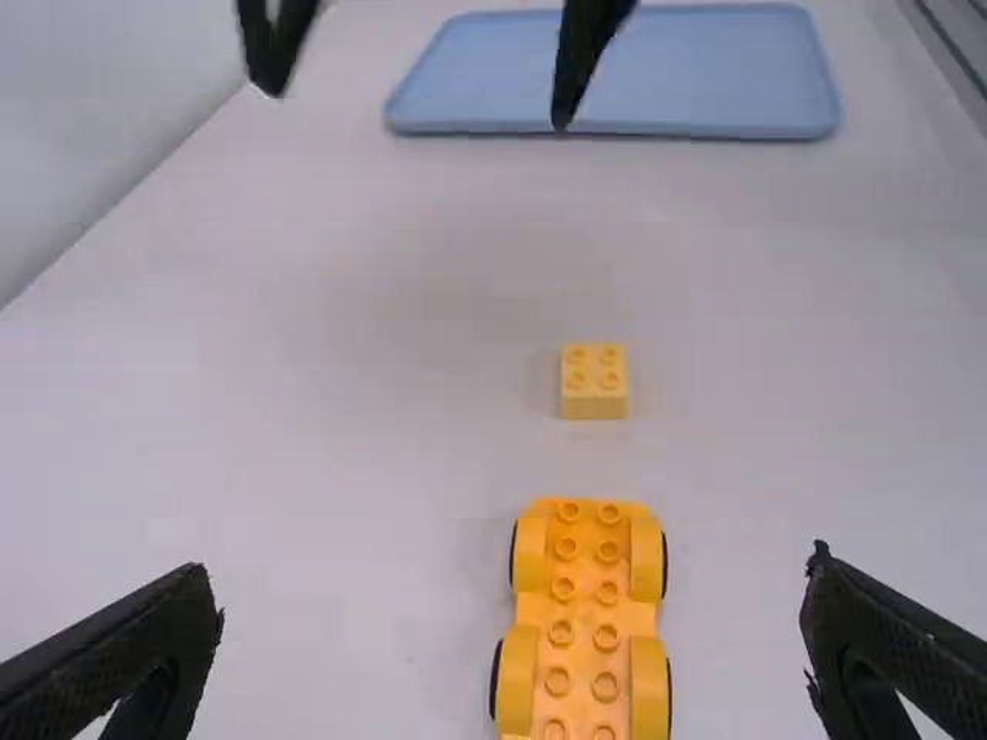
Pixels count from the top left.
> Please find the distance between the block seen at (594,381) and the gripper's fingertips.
8.2 in.
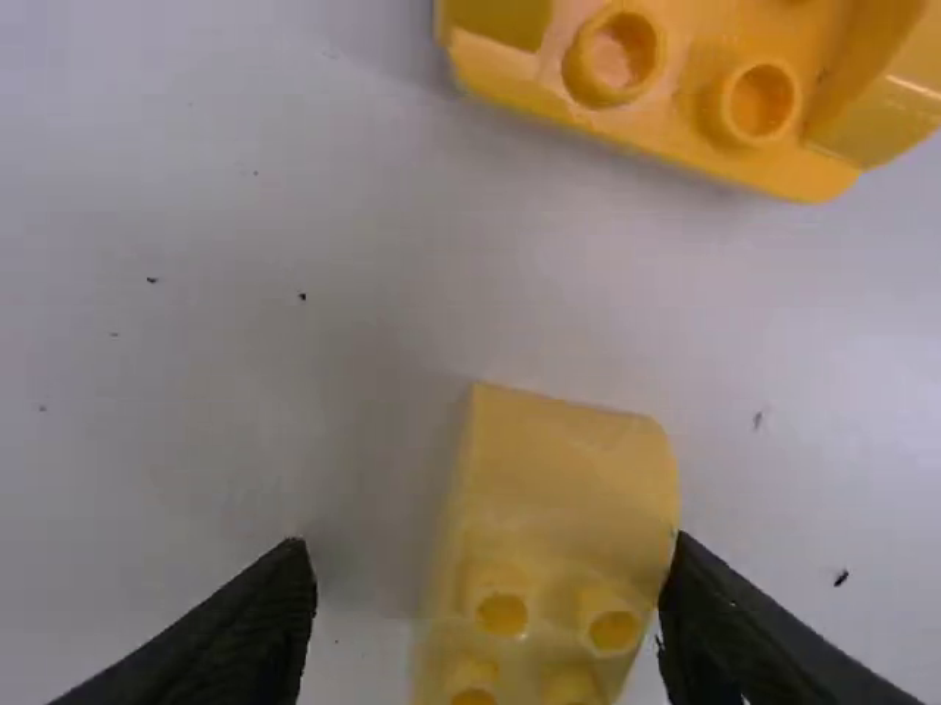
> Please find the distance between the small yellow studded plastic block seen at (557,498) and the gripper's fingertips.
1.1 in.
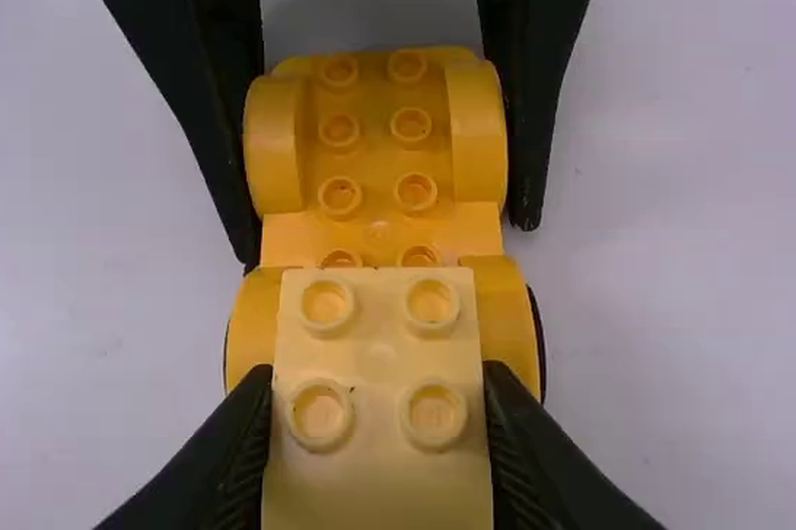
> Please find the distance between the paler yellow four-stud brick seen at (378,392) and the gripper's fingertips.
0.4 in.
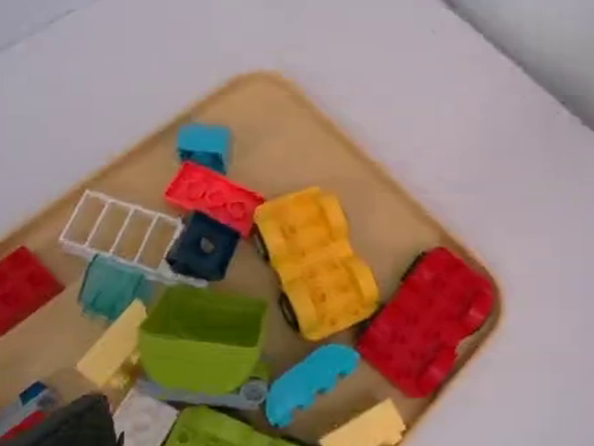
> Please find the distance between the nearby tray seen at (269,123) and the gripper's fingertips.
13.0 in.
